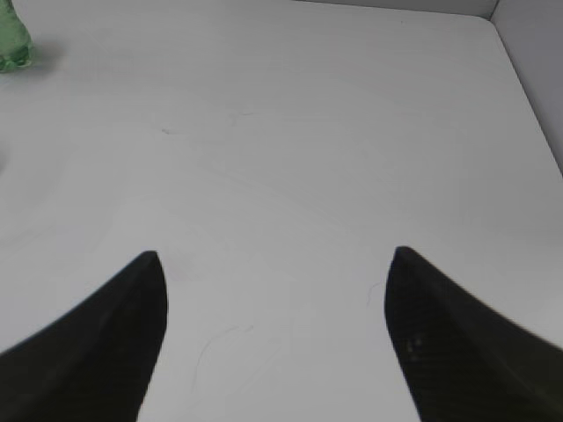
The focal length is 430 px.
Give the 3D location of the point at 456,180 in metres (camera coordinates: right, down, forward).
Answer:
(0.168, -0.014, 0.420)

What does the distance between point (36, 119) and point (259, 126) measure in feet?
0.75

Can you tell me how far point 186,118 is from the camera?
1.505 feet

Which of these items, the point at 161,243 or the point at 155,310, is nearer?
the point at 155,310

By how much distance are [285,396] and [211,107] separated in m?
0.30

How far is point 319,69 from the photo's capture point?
519 millimetres

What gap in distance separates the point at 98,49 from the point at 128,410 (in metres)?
0.52

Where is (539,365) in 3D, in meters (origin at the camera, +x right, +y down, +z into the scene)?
(0.040, 0.026, 0.067)

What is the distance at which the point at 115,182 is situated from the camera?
1.321 ft

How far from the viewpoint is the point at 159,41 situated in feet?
1.78

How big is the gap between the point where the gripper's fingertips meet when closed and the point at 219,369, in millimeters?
212

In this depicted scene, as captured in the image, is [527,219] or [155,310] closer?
[155,310]

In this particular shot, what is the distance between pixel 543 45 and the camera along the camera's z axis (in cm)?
48.9

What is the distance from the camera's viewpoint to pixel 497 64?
539 millimetres

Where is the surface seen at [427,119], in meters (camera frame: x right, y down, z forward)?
(0.157, -0.083, 0.472)

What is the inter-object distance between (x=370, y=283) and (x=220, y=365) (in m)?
0.13

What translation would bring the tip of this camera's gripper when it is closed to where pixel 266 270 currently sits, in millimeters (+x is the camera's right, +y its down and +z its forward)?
(-12, 36, 232)

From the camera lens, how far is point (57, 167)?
411mm

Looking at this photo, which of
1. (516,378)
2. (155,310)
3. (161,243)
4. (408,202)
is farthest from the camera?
(408,202)

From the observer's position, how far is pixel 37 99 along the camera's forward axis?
467 mm

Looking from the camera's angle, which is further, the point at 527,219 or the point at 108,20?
the point at 108,20

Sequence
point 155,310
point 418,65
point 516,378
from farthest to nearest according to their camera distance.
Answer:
point 418,65, point 155,310, point 516,378

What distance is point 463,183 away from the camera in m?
0.42

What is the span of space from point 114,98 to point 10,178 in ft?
0.43

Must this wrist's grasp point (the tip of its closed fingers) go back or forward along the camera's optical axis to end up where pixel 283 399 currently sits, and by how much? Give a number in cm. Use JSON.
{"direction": "forward", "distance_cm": 17.4}

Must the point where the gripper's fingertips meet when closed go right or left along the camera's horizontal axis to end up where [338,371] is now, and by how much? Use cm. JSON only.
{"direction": "right", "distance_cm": 4.0}

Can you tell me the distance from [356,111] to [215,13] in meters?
0.26
